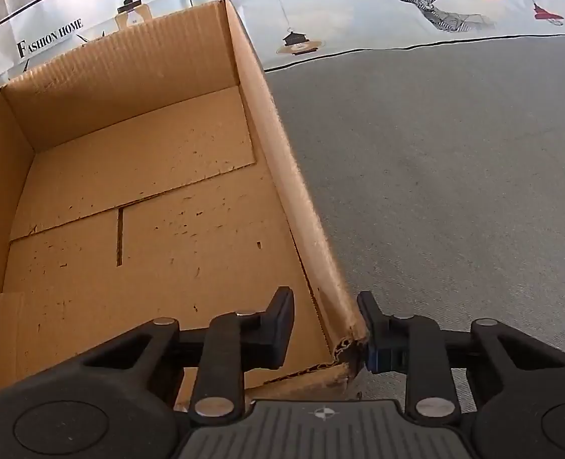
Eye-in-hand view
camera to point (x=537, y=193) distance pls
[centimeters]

27.0 centimeters

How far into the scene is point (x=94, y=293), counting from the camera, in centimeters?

25.8 centimeters

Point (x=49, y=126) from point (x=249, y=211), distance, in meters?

0.278 meters

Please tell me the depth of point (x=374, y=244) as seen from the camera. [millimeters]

265 millimeters

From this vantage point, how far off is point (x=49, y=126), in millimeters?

357 millimeters

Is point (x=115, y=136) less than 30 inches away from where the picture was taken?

Yes

